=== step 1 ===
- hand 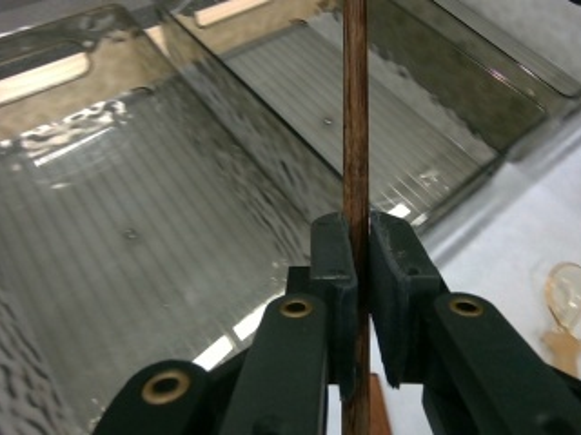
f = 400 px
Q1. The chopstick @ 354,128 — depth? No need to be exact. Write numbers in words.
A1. nine centimetres

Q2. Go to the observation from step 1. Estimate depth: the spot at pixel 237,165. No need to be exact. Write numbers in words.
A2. twenty-six centimetres

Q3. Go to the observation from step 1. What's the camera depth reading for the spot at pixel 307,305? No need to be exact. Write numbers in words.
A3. seven centimetres

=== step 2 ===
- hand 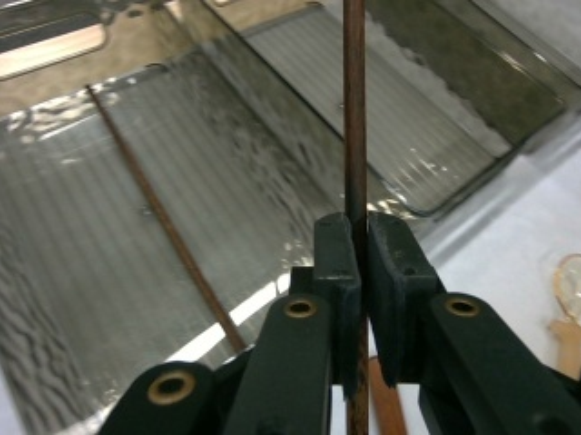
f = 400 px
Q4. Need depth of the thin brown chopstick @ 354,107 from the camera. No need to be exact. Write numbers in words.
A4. nine centimetres

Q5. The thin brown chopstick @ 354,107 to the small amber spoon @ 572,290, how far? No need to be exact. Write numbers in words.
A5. twenty-seven centimetres

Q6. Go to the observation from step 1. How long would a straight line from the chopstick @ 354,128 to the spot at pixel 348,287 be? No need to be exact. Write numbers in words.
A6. four centimetres

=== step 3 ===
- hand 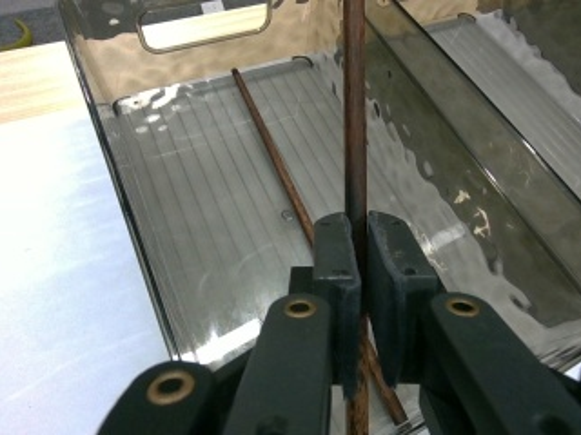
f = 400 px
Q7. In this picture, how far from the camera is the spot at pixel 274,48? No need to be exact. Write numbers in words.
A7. twenty-nine centimetres

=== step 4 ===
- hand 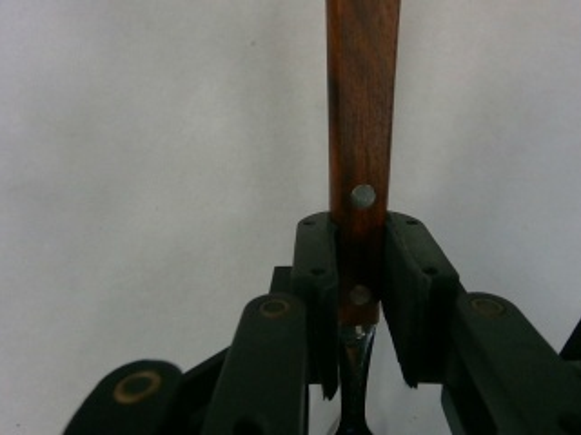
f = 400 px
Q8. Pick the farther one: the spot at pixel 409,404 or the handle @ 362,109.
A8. the spot at pixel 409,404

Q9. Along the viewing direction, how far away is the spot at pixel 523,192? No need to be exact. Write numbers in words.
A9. thirteen centimetres

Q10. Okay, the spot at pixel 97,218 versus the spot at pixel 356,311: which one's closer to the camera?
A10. the spot at pixel 356,311

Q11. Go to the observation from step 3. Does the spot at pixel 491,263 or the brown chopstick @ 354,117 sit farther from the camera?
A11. the spot at pixel 491,263

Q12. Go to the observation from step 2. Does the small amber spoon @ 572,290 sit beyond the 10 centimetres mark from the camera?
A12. yes

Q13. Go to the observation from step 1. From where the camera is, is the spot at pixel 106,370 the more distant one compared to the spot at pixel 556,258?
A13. no

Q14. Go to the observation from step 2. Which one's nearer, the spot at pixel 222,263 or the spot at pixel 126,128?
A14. the spot at pixel 222,263

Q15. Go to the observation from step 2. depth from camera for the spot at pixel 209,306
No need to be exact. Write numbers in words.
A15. twenty-five centimetres

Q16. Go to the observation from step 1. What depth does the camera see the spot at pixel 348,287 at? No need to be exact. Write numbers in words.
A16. seven centimetres

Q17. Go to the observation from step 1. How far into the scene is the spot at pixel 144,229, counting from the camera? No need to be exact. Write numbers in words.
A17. twenty-eight centimetres

